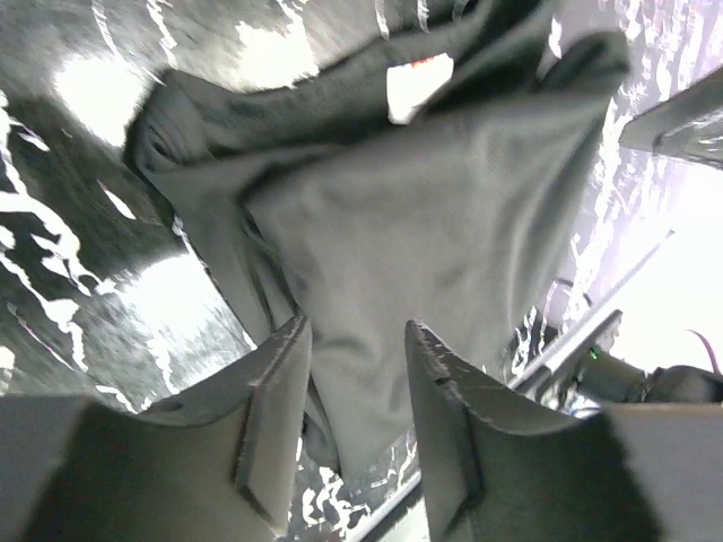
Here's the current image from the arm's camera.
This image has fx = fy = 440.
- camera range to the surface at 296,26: 0.159 metres
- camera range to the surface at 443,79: 0.200 metres
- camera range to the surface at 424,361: 0.117 metres
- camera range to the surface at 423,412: 0.121 metres
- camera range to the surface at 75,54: 0.121 metres
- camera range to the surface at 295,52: 0.162 metres
